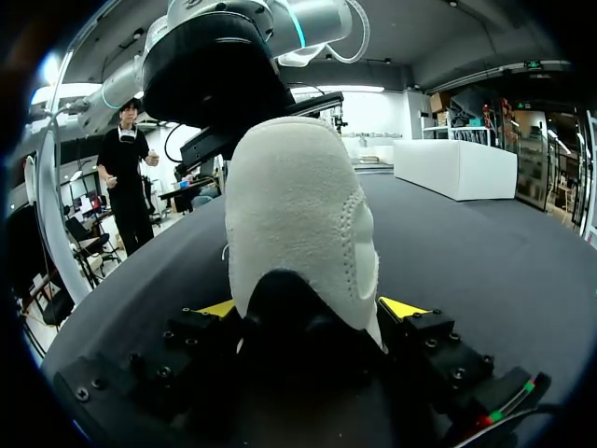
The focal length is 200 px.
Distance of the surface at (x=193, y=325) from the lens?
6.2cm
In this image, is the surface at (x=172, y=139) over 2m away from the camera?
Yes
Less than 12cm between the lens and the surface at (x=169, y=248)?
No
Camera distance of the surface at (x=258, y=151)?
7.1cm
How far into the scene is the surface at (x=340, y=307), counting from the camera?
7.1cm
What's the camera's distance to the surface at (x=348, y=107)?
396.7cm
